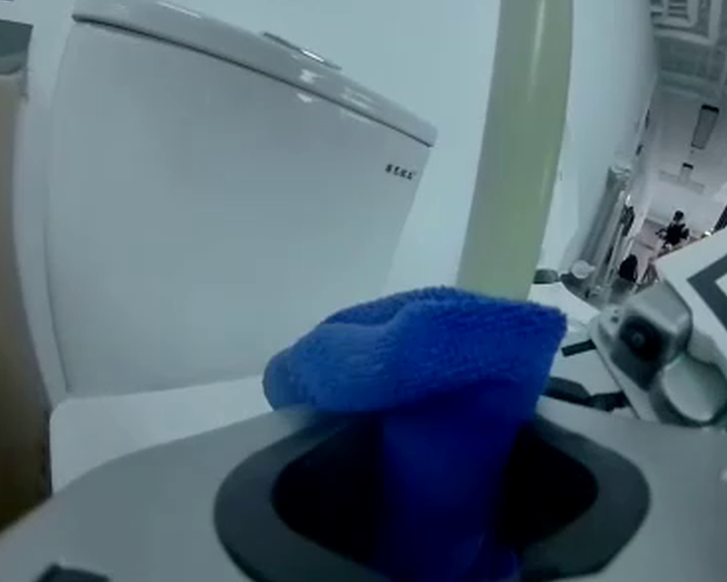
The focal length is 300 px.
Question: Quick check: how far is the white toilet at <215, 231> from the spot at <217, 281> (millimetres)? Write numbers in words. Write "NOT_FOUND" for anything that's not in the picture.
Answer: forty-nine millimetres

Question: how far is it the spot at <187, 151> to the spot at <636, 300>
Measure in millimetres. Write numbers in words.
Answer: two hundred eighty-seven millimetres

